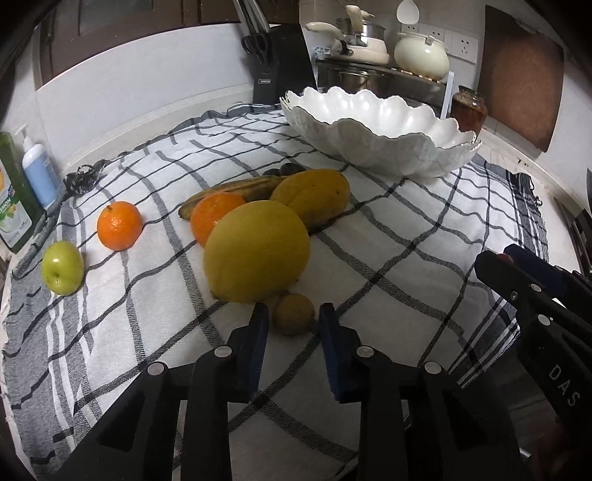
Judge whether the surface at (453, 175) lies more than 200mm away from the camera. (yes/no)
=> Yes
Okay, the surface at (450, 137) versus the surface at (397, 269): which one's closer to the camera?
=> The surface at (397, 269)
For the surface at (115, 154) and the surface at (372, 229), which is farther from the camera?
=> The surface at (115, 154)
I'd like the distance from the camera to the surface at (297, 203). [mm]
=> 161mm
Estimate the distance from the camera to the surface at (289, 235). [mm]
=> 114mm
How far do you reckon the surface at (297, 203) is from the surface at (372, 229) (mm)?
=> 68mm
